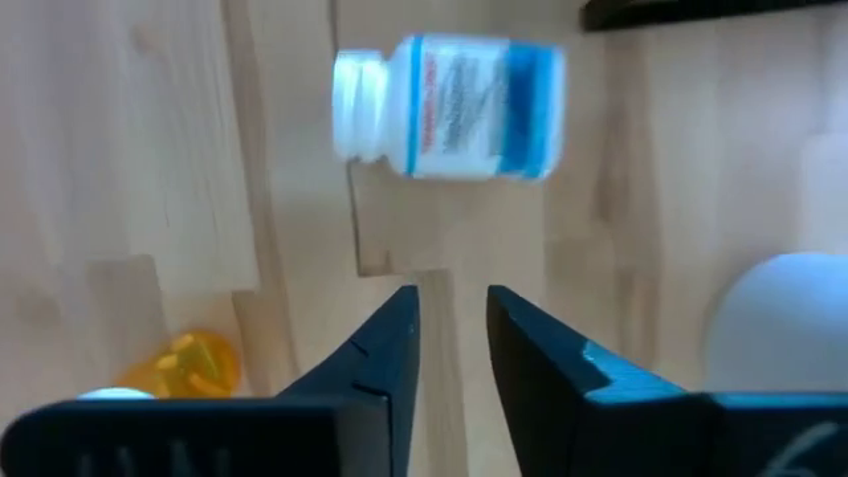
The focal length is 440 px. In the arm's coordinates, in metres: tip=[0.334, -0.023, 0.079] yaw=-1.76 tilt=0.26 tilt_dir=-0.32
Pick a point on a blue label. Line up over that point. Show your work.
Blue label: pixel (451, 107)
Where the gripper would land: (442, 263)
Gap right in the picture ≈ -0.002 m
Gap up in the picture ≈ 0.057 m
Picture right, in the arm's axes = (cos(yaw), sin(yaw)) = (cos(-1.76), sin(-1.76)) = (-0.188, -0.982)
Picture up, in the arm's axes = (-sin(yaw), cos(yaw)) = (0.982, -0.188)
Move = gap right × picture right + gap up × picture up = -0.002 × (-0.188, -0.982) + 0.057 × (0.982, -0.188) = (0.056, -0.009) m
Goal = tip + move = (0.334, -0.023) + (0.056, -0.009) = (0.390, -0.032) m
Length of the move = √(0.056² + (-0.009)²) = 0.057 m
Lined up to begin with (within 0.02 m)? 0.057 ≥ 0.02, so no
